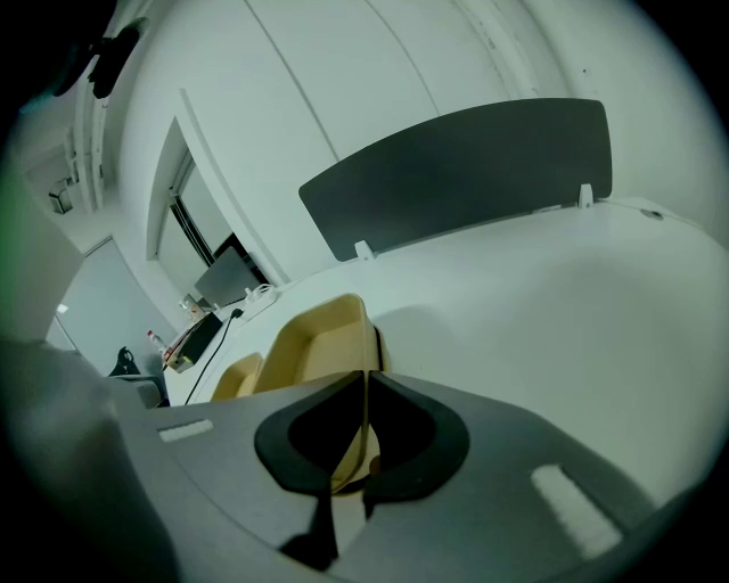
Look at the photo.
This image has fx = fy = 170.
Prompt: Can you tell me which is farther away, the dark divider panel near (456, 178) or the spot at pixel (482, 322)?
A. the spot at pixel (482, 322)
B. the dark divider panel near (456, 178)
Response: B.

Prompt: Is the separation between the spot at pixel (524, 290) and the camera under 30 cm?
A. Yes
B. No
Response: A.

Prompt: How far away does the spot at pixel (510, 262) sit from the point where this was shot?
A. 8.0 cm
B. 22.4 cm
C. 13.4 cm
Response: B.

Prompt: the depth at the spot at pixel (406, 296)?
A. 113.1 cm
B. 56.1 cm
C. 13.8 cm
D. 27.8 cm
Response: D.

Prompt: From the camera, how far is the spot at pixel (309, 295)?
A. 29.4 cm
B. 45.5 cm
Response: B.

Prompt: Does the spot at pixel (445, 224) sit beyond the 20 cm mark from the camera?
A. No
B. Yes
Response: B.

